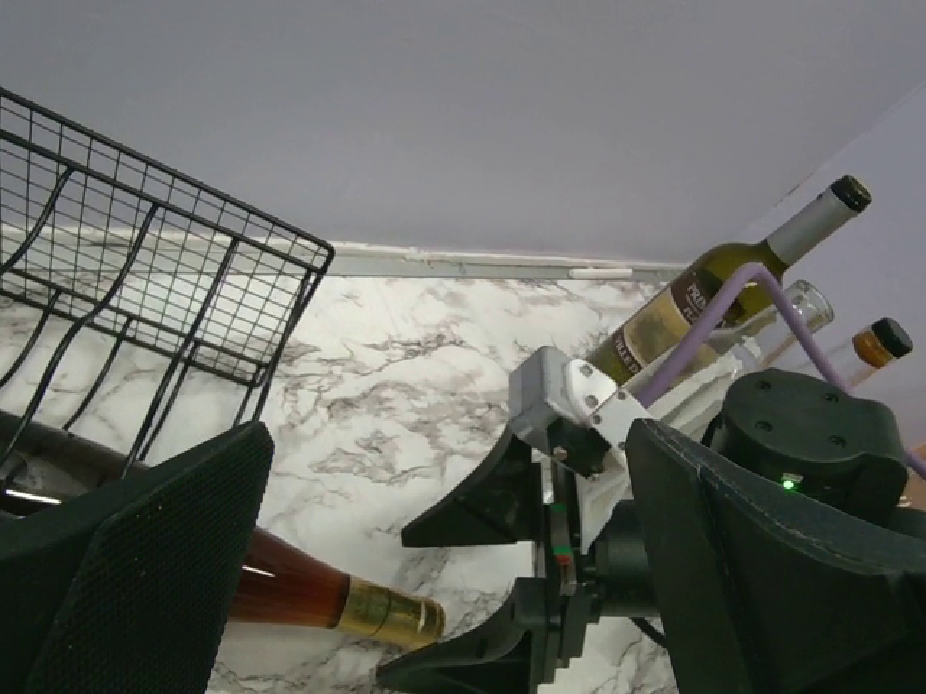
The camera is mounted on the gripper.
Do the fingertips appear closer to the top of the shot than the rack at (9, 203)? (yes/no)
no
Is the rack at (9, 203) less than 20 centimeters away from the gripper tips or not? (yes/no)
no
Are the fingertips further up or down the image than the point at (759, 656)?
up
